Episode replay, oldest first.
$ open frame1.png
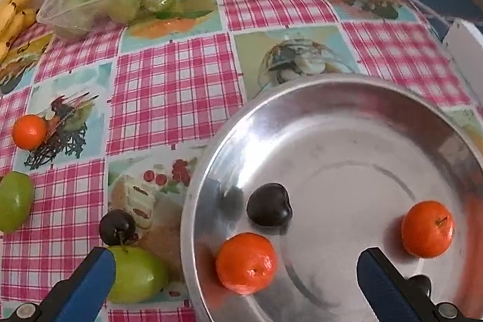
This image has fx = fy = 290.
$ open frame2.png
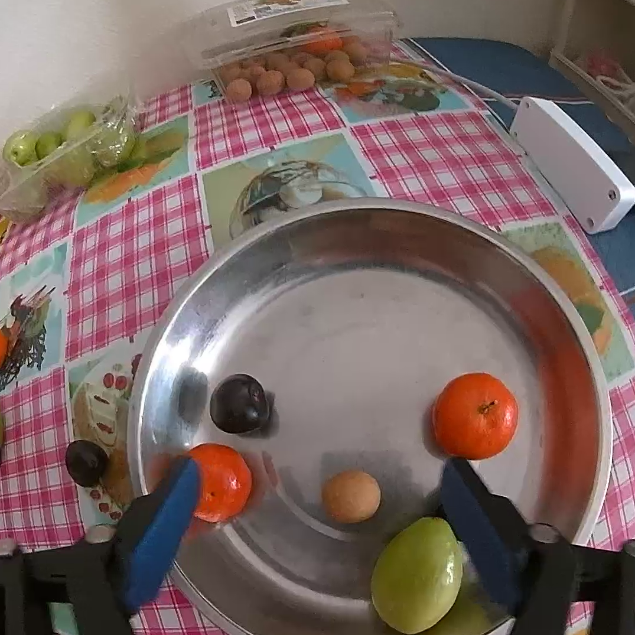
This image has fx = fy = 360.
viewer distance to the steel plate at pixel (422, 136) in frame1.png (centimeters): 19.7
